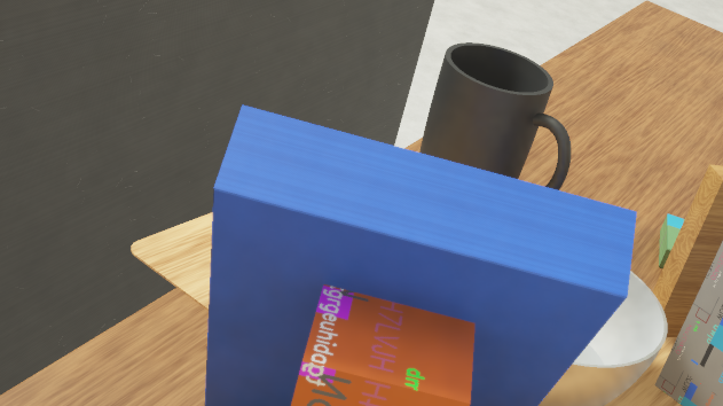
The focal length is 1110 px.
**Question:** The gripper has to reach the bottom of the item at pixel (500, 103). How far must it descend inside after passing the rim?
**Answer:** 0.106m

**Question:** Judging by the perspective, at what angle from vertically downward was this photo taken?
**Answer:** 60 degrees

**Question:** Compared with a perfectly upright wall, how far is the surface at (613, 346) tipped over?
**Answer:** 25 degrees

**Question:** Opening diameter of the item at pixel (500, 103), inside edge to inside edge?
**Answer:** 0.078m

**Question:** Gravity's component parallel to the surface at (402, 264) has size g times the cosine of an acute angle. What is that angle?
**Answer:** 30 degrees

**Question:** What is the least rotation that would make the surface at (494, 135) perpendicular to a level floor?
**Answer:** 1 degree

